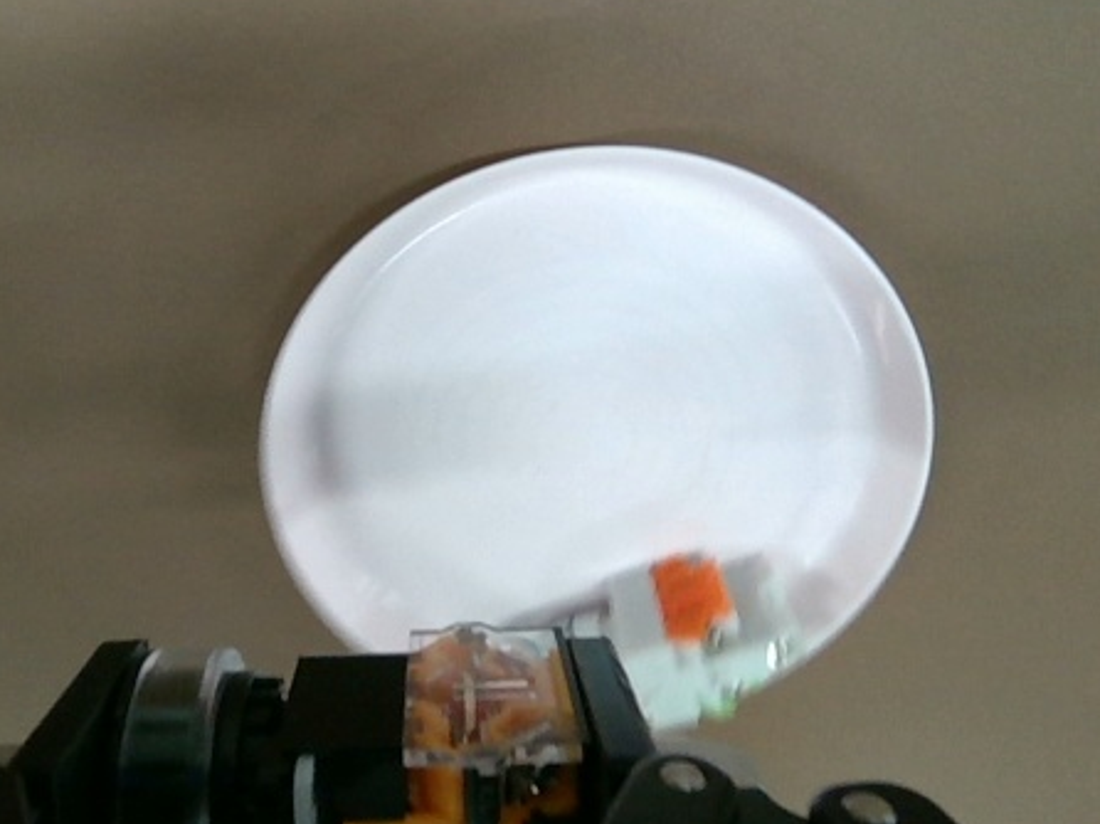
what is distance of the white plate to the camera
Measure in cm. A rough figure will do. 27
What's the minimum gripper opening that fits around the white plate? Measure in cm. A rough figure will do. 18
